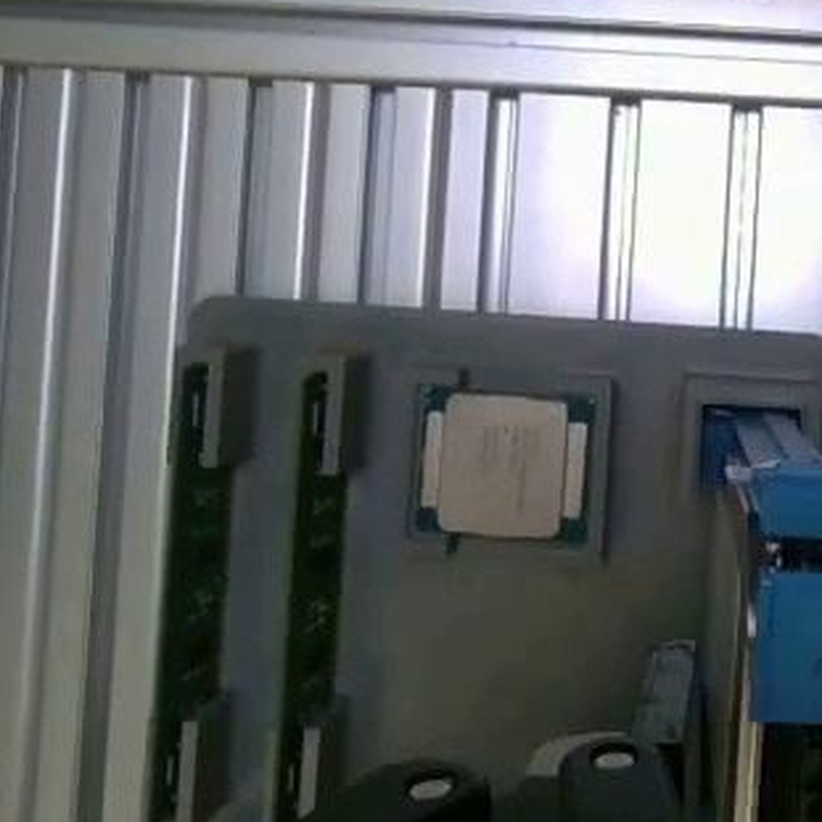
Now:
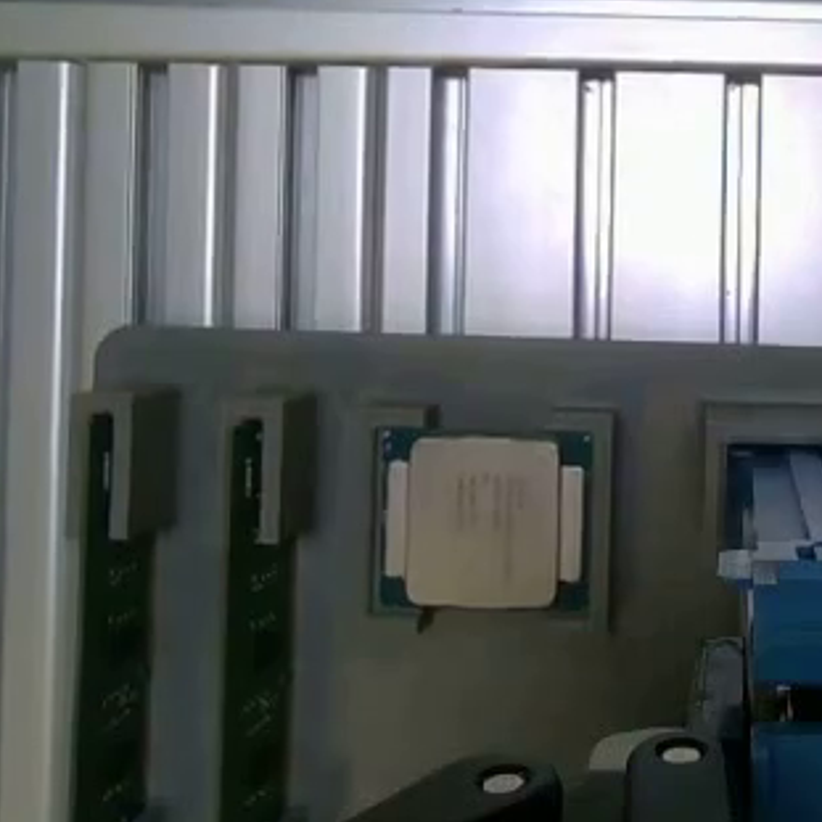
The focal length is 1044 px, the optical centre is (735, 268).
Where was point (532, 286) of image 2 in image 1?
[565, 275]
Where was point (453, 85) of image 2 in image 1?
[505, 106]
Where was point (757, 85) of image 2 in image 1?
[759, 114]
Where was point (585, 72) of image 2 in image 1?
[616, 98]
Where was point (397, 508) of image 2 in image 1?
[433, 451]
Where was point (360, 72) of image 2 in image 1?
[429, 92]
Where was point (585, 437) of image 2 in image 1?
[589, 399]
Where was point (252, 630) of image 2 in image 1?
[318, 545]
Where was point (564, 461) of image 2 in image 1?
[571, 418]
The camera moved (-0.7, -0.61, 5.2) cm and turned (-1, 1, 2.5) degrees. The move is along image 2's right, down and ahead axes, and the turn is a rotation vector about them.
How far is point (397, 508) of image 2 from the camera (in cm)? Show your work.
Match in image 1: (433, 451)
Lens distortion: small
Corrected for the turn = (433, 451) rotated by (1, -1, -2.5) degrees = (422, 447)
Parallax in y = 447 - 508 = -61 px
Pixels from centre = 447 - 268 = 179 px
Depth = (focal length * move down - pixels from centre * move ahead) / parallax = (1044 * (-0.61) - 179 * 5.2) / (-61) = (-636.84 - 930.8) / (-61) = -1567.64 / (-61) = 25.7 cm
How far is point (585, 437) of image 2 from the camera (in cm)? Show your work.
Match in image 1: (589, 399)
Lens distortion: small
Corrected for the turn = (589, 399) rotated by (1, -1, -2.5) degrees = (576, 387)
Parallax in y = 387 - 437 = -50 px
Pixels from centre = 387 - 268 = 119 px
Depth = (focal length * move down - pixels from centre * move ahead) / parallax = (1044 * (-0.61) - 119 * 5.2) / (-50) = (-636.84 - 618.8) / (-50) = -1255.64 / (-50) = 25.1 cm
